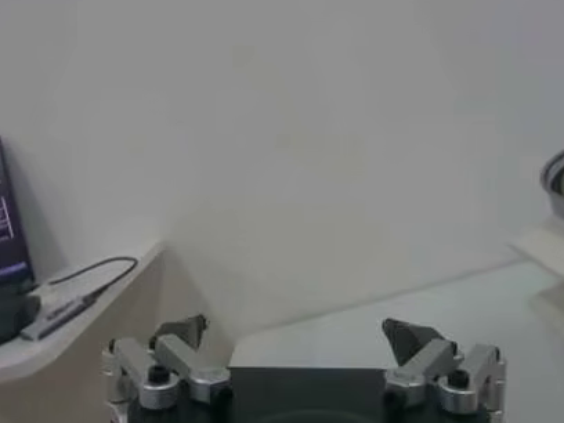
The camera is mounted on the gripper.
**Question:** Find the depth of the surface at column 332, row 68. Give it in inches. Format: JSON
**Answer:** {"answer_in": 26.1}

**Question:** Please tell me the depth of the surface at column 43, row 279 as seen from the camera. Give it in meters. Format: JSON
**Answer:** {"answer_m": 0.780}

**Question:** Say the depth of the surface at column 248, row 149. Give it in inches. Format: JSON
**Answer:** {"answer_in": 27.7}

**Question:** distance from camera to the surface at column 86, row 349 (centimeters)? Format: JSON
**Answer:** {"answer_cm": 81.9}

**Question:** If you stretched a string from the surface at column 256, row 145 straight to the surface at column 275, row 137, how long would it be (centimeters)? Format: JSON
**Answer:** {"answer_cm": 3.3}

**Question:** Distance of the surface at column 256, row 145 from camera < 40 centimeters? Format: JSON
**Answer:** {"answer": false}

